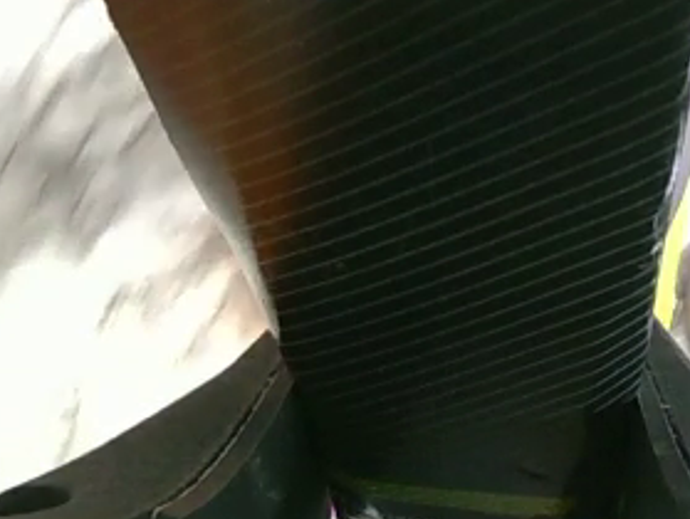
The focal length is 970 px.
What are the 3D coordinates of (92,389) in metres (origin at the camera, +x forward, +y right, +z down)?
(0.303, -0.072, 0.037)

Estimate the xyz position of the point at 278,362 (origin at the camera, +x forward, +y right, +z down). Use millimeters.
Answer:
(116, -7, 12)

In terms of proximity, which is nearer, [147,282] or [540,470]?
[540,470]

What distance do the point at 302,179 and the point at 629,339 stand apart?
0.035 metres

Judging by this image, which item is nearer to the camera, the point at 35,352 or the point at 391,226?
the point at 391,226

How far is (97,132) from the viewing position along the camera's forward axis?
304 mm

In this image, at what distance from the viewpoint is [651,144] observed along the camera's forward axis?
0.074 m

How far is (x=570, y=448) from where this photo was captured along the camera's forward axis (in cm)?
10.4

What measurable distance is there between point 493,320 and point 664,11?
0.037 meters

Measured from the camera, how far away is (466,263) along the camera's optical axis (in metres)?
0.087

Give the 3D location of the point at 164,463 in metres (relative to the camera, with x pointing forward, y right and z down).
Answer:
(0.088, -0.015, 0.017)

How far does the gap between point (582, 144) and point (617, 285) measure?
0.055 ft

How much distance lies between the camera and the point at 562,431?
0.102 metres

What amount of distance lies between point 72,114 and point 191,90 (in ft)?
0.741

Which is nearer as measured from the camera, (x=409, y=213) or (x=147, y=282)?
(x=409, y=213)

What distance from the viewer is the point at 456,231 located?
8.5 cm

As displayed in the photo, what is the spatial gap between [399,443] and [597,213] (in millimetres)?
42

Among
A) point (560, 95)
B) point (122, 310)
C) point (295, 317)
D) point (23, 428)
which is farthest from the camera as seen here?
point (122, 310)

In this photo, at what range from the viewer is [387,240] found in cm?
8.8

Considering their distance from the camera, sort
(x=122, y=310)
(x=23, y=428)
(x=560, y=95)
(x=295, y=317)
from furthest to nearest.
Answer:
(x=122, y=310), (x=23, y=428), (x=295, y=317), (x=560, y=95)

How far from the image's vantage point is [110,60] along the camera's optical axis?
0.307 meters

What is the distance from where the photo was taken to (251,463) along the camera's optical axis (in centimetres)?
8.8

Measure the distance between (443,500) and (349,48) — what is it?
6.2cm
